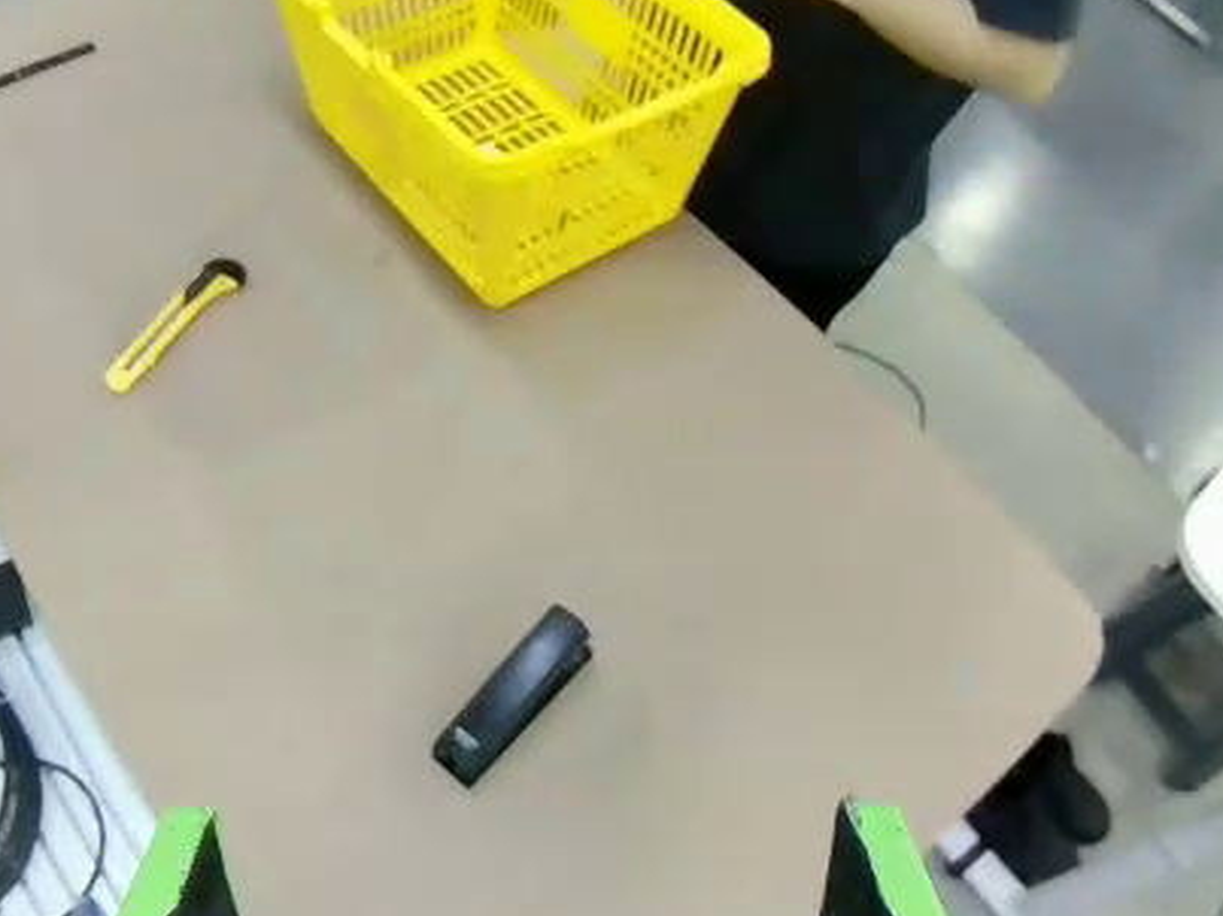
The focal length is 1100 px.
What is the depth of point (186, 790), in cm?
63.7
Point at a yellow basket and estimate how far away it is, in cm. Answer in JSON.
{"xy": [502, 62], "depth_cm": 96.8}
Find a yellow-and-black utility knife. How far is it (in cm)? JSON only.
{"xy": [177, 326], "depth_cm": 80.2}
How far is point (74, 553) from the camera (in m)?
0.714
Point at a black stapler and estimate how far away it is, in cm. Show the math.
Pixel: (514, 696)
Edges: (444, 769), (581, 623)
Apparent size = sqrt((581 - 444)**2 + (769 - 623)**2) = 200 px
Real size ~ 11.8 cm
Depth = focal length * real size / apparent size = 1100 * 11.8 / 200 = 64.9 cm
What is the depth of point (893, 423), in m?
0.796
